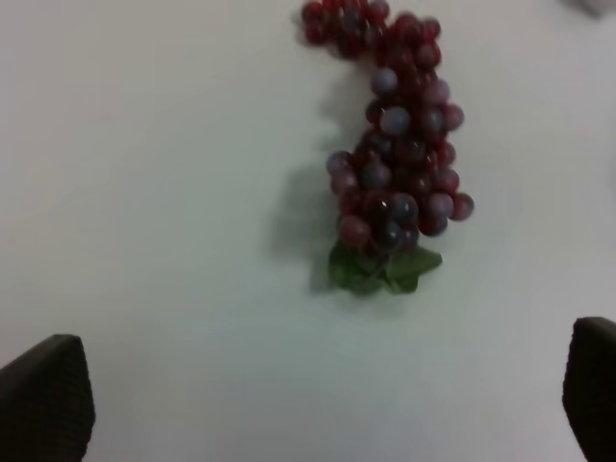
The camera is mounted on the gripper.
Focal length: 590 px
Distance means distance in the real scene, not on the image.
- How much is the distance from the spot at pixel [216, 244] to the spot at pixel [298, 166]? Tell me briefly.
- Roughly 0.081 m in a straight line.
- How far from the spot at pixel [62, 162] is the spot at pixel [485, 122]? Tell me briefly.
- Roughly 0.304 m in a straight line.
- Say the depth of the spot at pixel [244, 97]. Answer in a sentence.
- The depth is 0.437 m.
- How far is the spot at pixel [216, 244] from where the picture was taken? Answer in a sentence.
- I'd estimate 0.395 m.
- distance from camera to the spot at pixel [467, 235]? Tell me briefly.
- Approximately 0.395 m.
